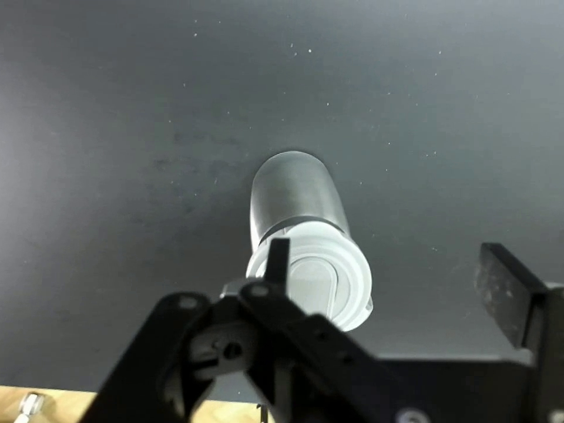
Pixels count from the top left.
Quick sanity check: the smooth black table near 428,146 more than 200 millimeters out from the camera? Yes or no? yes
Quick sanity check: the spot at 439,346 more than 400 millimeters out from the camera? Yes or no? yes
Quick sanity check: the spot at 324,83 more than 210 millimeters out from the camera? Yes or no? yes
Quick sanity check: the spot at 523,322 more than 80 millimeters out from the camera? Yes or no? yes
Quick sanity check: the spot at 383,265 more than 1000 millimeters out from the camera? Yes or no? no
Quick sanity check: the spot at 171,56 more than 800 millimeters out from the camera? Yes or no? no
